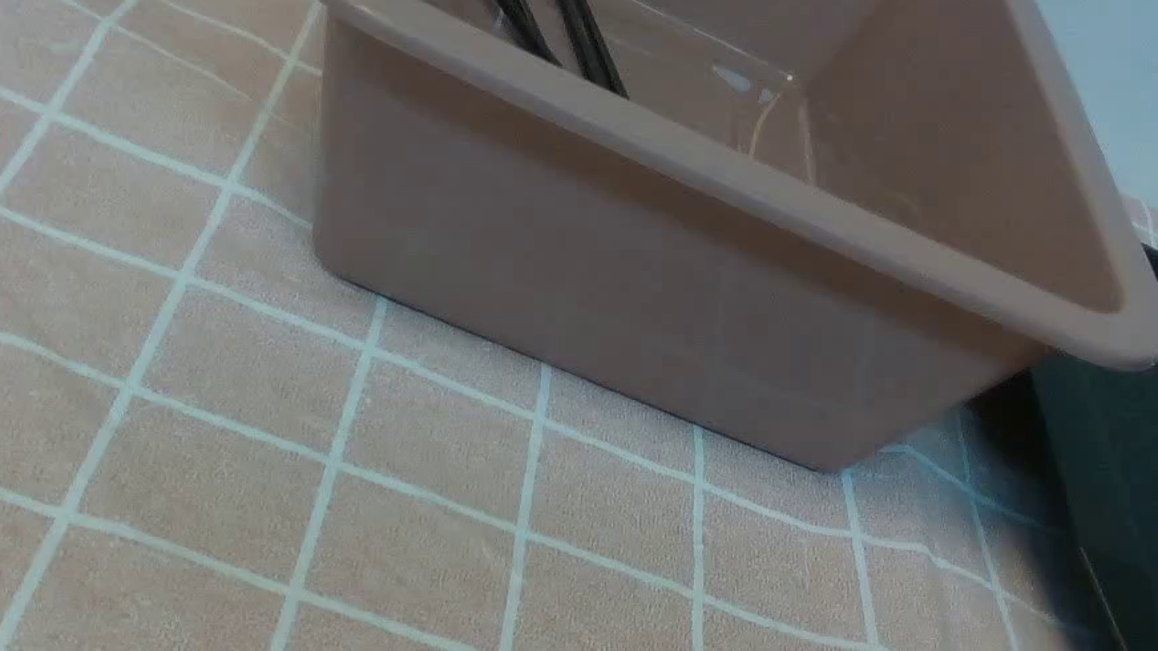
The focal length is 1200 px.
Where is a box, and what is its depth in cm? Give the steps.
Location: (630, 299)
Edges: (313, 233), (1134, 233)
Apparent span = 1134 - 313 = 821 px
Physical span ≈ 20.7 cm
Depth = focal length * physical span / apparent span = 1200 * 20.7 / 821 = 30.3 cm
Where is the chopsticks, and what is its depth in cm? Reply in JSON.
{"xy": [584, 43], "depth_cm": 44.1}
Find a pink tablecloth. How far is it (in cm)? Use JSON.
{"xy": [152, 526], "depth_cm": 24.1}
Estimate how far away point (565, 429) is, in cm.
30.9
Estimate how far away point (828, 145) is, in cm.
45.8
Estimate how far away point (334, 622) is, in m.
0.243
